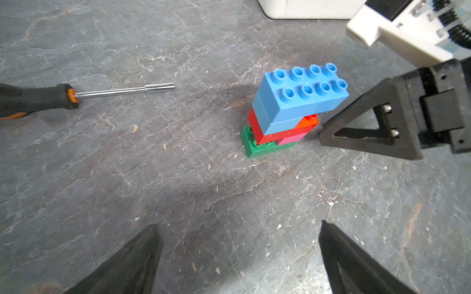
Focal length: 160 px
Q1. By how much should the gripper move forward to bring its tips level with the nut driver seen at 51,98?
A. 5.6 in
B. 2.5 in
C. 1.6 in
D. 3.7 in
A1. D. 3.7 in

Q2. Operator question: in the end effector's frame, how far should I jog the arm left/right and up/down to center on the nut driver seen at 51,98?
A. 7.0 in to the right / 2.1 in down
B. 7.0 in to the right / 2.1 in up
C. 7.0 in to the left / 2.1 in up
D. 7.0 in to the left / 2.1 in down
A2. C. 7.0 in to the left / 2.1 in up

